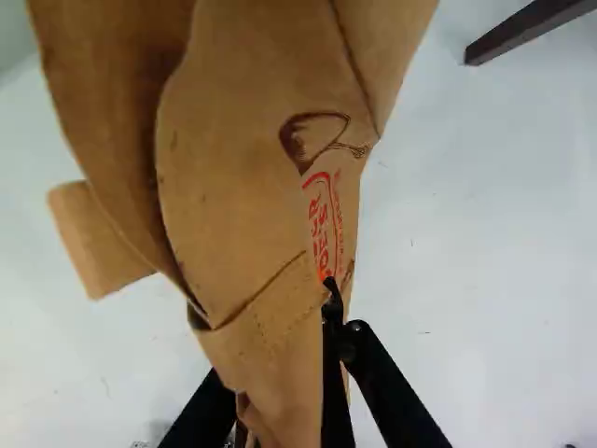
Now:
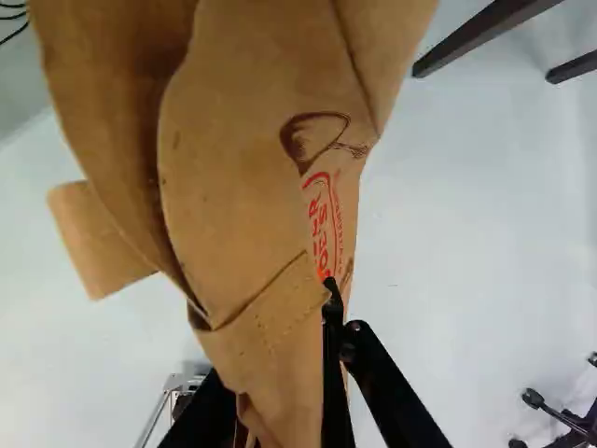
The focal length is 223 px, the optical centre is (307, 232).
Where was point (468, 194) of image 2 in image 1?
[525, 219]
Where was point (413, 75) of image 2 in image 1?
[466, 61]
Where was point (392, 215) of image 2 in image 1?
[428, 244]
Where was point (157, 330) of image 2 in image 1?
[115, 386]
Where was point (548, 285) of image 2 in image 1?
out of view
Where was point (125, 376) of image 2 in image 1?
[79, 437]
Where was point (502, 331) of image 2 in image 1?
[548, 384]
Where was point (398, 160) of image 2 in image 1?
[440, 172]
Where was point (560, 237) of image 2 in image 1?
out of view
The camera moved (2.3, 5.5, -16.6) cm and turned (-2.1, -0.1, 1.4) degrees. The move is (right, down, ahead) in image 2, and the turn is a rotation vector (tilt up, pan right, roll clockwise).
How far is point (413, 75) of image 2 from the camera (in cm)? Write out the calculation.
Match in image 1: (466, 61)
Lens distortion: small
With the camera's turn undone = (466, 61) rotated by (2.1, 0.1, -1.4) degrees = (467, 43)
Parallax in x = 467 - 413 = 54 px
Pixels from centre = 467 - 307 = 160 px
Depth = (focal length * move right - pixels from centre * move ahead) / parallax = (223 * 2.3 - 160 * (-16.6)) / 54 = (512.9 - (-2656)) / 54 = 3168.9 / 54 = 58.7 cm
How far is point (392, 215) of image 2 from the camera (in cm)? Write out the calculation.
Match in image 1: (428, 244)
Lens distortion: small
With the camera's turn undone = (428, 244) rotated by (2.1, 0.1, -1.4) degrees = (429, 233)
Parallax in x = 429 - 392 = 37 px
Pixels from centre = 429 - 307 = 122 px
Depth = (focal length * move right - pixels from centre * move ahead) / parallax = (223 * 2.3 - 122 * (-16.6)) / 37 = (512.9 - (-2025.2)) / 37 = 2538.1 / 37 = 68.6 cm
